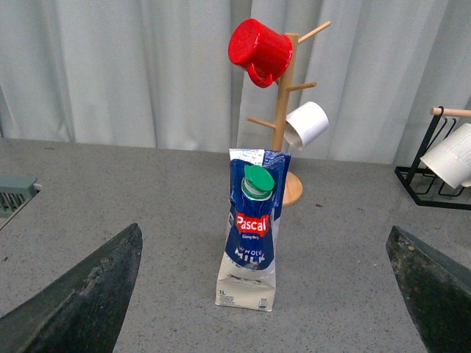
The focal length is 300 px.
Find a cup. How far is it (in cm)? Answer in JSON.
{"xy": [307, 121], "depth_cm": 51.3}
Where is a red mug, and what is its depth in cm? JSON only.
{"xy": [262, 51], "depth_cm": 39.9}
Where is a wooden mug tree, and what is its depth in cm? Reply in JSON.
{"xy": [293, 187], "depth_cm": 59.1}
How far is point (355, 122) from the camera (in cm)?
66.6
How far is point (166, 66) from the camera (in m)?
0.62
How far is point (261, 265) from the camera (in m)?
0.30
